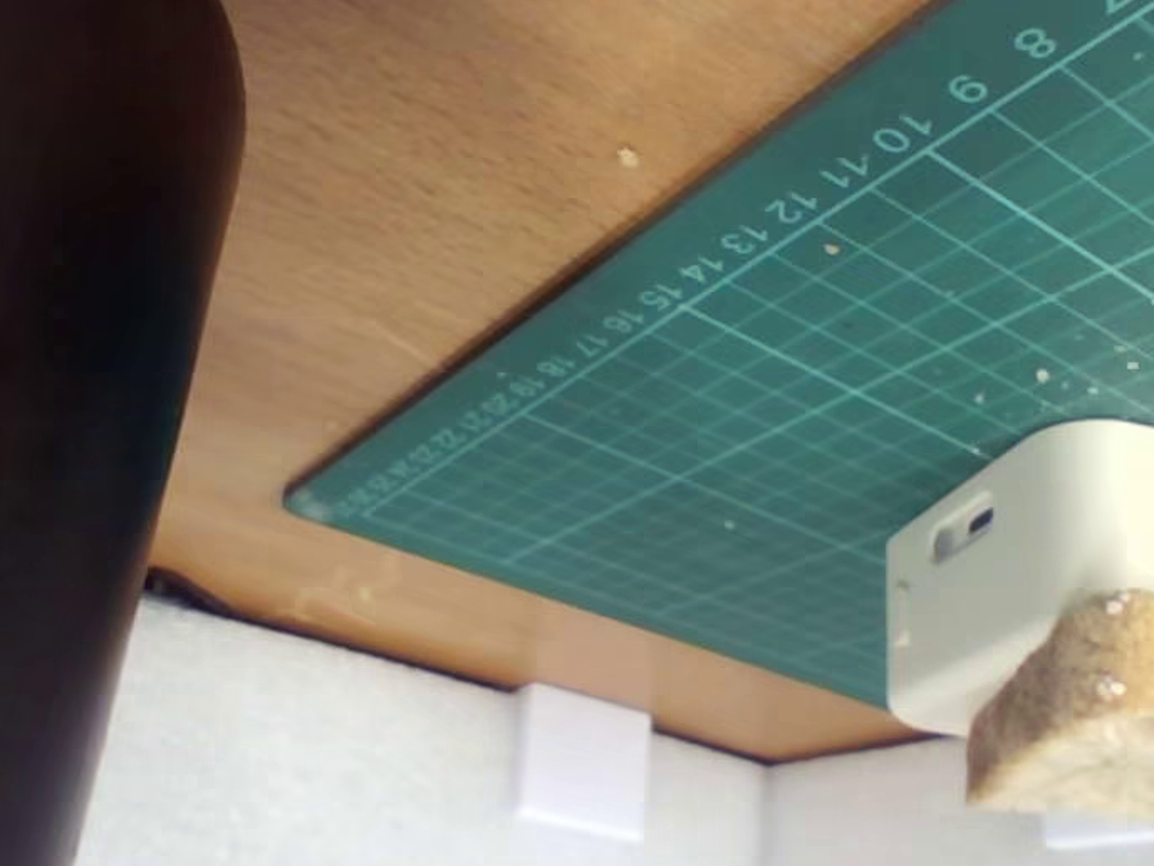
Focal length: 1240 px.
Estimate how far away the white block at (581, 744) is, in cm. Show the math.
Real span: about 6.8 cm
Endpoints: (574, 829), (585, 697)
Span in the image = sqrt((585 - 574)^2 + (829 - 697)^2) = 132 px
Distance = focal length * real span / span in the image = 1240 * 6.8 / 132 = 63.9 cm
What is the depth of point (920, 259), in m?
0.28
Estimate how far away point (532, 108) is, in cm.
25.6
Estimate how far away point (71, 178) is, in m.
0.16
